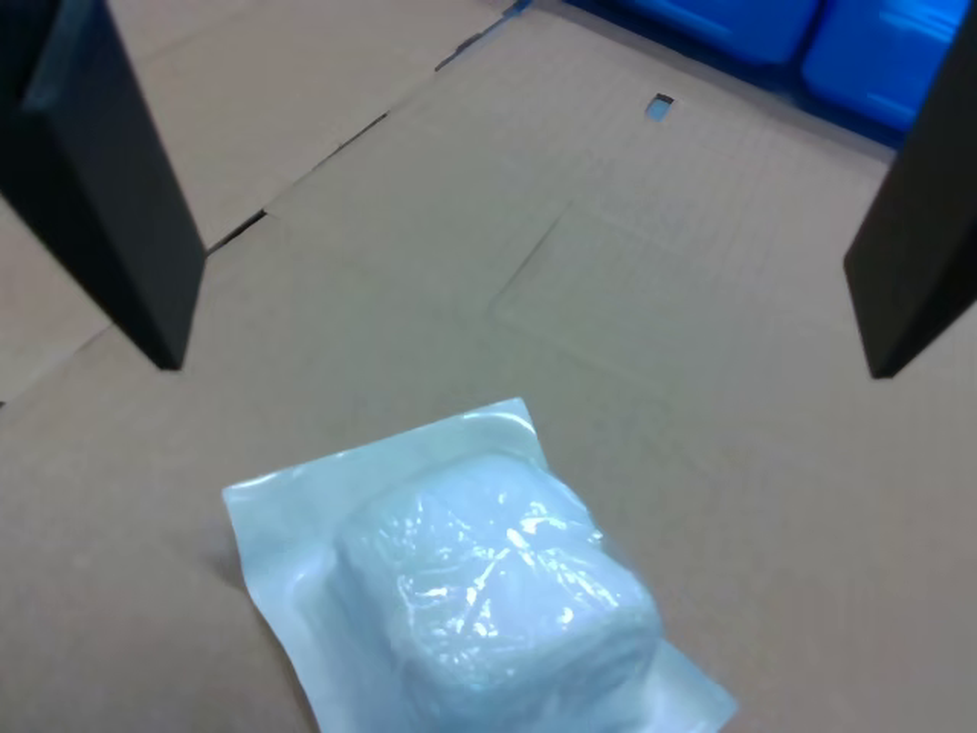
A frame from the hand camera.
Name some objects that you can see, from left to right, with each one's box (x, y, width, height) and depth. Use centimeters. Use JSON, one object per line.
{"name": "white plastic-wrapped package", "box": [224, 400, 512, 333], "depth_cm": 15.8}
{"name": "blue plastic bin", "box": [803, 0, 166, 130], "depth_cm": 41.8}

